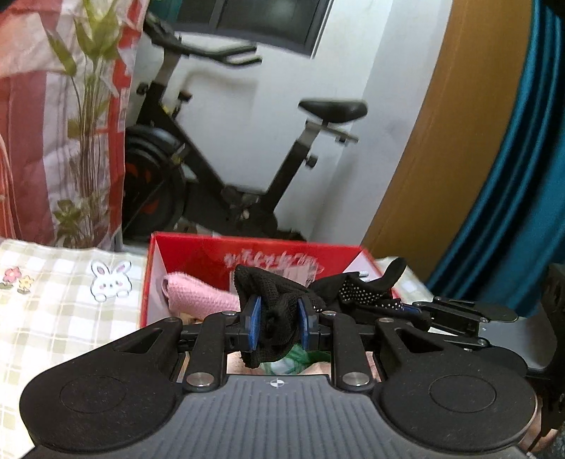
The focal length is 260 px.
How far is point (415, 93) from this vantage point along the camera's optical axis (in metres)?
0.68

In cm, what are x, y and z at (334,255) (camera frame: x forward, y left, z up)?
(38.9, -8.3, -2.5)

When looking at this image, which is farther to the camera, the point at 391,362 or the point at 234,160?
the point at 234,160

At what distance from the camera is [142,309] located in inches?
7.99

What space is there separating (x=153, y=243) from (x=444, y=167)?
0.74 metres

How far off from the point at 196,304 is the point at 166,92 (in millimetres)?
921

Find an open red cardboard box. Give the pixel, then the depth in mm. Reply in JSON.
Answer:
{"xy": [254, 249], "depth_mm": 343}

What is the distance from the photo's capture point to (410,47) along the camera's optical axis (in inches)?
27.12

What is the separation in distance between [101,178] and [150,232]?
418mm

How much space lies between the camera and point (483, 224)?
0.69 m

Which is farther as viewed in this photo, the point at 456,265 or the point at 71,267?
the point at 456,265

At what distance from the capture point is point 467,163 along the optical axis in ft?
2.02

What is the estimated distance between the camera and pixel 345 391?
57mm

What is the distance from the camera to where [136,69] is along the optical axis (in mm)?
775

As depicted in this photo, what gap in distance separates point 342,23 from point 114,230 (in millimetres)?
1307

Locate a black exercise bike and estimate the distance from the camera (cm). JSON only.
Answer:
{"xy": [196, 159], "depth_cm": 93.6}

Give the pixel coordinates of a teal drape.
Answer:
[512,170]

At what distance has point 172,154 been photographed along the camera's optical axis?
0.89m

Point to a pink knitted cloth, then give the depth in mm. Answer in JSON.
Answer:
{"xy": [198, 297], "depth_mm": 258}

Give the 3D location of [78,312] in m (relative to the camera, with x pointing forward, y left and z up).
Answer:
(0.287, 0.286, -0.104)

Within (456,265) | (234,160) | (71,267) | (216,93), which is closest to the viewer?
(71,267)
